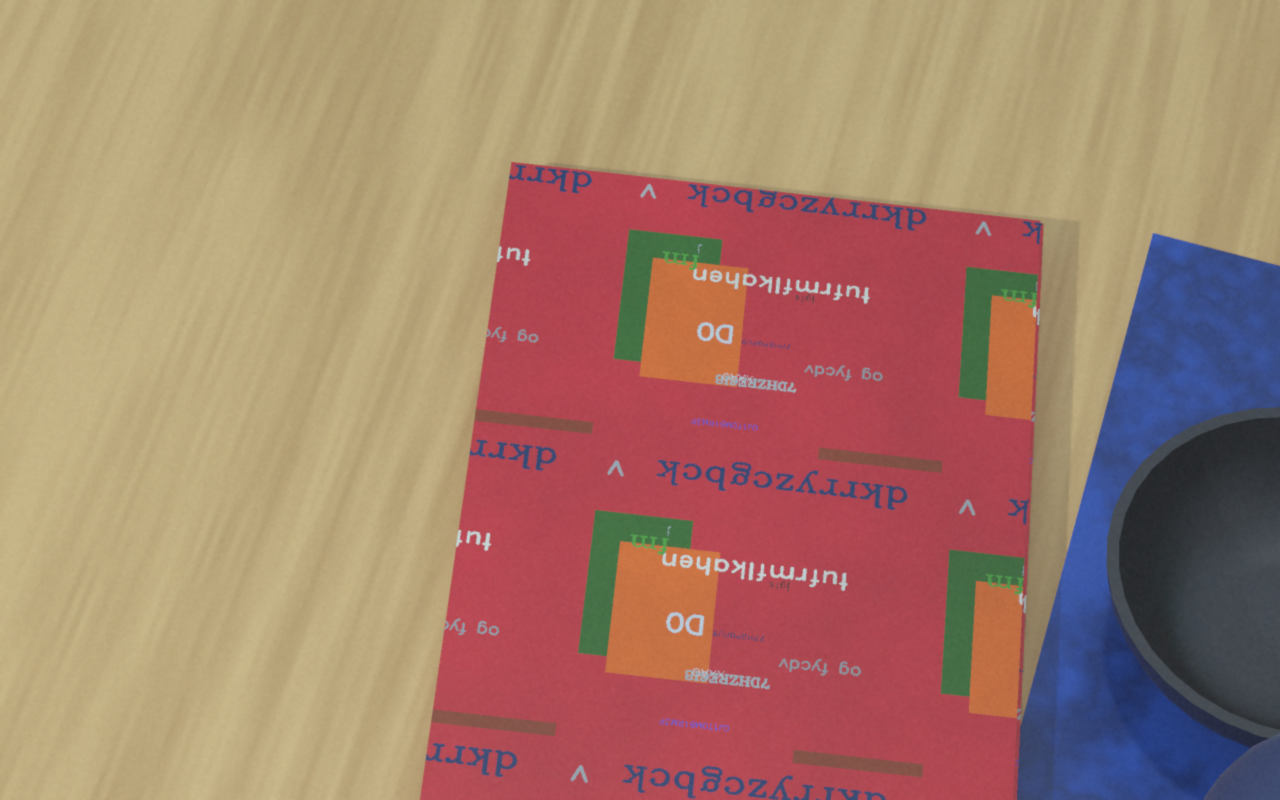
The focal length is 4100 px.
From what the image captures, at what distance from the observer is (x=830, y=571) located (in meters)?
1.008

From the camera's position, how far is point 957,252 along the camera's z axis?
3.500 feet

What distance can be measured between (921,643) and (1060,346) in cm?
10.7

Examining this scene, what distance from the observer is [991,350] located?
104.9 centimetres

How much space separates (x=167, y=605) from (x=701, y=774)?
13.9 cm

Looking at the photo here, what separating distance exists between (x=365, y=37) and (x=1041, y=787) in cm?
28.4

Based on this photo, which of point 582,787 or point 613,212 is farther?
point 613,212

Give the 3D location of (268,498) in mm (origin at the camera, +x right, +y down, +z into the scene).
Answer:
(-93, 25, 1022)

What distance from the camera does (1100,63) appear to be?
1120 mm

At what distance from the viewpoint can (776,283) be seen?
1.057m

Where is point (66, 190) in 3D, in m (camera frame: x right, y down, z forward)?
(-0.150, -0.055, 1.074)

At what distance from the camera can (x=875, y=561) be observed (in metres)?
1.010

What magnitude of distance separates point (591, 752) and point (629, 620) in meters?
0.038

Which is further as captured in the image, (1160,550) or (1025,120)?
(1025,120)

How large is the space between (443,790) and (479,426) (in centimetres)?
10.5

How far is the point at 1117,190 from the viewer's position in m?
1.094

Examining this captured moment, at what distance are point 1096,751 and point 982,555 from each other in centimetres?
5.7

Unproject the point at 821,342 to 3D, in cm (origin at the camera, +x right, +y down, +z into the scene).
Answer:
(4.6, -1.5, 104.7)

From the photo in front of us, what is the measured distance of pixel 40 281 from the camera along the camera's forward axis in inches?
41.58

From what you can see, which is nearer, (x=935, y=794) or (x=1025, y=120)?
(x=935, y=794)

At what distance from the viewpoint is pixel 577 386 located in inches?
40.75
